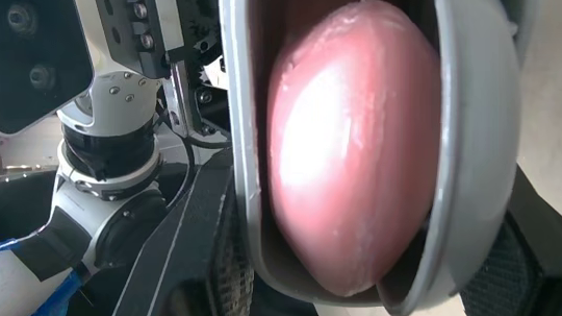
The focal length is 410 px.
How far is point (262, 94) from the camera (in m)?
0.062
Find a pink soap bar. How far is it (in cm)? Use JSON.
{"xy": [354, 101], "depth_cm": 5.4}
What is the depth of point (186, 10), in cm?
14.2
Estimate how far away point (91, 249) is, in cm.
31.1
